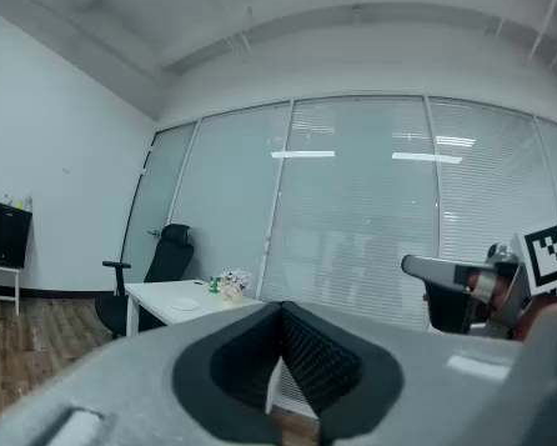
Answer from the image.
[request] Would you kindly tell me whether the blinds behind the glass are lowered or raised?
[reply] The blinds are lowered.
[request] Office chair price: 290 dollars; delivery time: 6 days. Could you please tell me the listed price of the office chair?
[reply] 290 dollars
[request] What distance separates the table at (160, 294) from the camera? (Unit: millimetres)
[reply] 924 mm
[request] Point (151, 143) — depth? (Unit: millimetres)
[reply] 2267 mm
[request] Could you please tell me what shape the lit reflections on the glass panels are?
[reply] They are long, thin strips.
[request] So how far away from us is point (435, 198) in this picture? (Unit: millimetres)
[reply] 994 mm
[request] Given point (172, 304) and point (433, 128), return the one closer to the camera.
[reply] Point (172, 304)
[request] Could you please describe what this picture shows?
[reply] A wide-angle view from a gripper with black fingers shows an office-like room with a white table, a black chair, glass panels with blinds, and part of another robotic device on the right.
